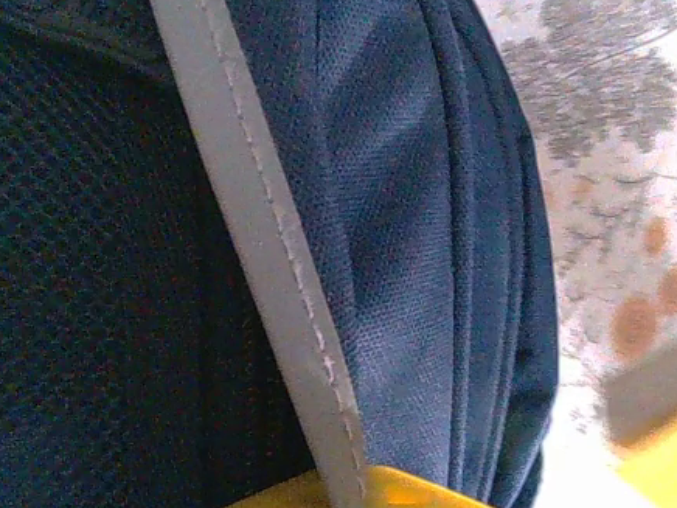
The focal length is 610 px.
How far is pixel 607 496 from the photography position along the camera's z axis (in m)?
0.341

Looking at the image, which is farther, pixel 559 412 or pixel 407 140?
pixel 559 412

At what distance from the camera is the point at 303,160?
0.282 ft

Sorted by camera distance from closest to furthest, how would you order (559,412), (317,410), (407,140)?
(317,410) → (407,140) → (559,412)

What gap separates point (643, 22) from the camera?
33.1 cm

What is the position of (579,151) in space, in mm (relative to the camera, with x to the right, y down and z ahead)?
(125, -53, 313)

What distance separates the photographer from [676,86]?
0.348 m

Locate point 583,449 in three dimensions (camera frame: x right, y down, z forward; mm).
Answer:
(135, 108, 329)

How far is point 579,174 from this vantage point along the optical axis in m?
0.314

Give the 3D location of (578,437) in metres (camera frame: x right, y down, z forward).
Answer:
(0.132, 0.101, 0.327)

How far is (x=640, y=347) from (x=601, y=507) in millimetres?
95

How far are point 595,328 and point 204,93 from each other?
304mm

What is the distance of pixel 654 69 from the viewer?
0.337 m

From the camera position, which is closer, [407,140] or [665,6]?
[407,140]

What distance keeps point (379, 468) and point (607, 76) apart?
0.298 meters

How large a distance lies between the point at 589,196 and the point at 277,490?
11.16 inches

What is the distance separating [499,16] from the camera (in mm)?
283

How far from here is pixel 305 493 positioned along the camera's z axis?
80 mm

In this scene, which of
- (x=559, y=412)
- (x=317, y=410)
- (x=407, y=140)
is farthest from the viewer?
(x=559, y=412)

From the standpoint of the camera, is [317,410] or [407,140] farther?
[407,140]

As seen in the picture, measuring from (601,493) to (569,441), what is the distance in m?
0.046

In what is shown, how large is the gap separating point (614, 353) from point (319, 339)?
308mm

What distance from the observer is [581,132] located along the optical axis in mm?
313
